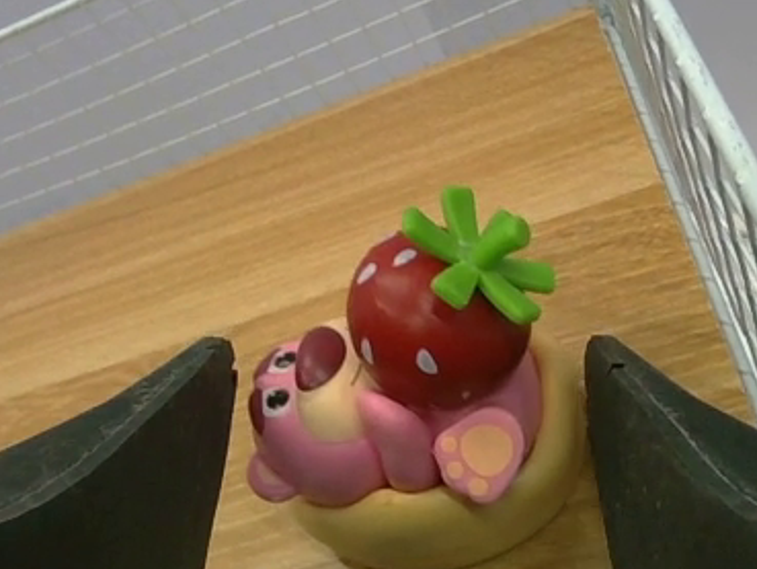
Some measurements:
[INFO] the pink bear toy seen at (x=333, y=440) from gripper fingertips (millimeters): 21
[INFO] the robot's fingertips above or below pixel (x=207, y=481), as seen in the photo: above
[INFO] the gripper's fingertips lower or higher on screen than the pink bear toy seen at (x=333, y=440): higher
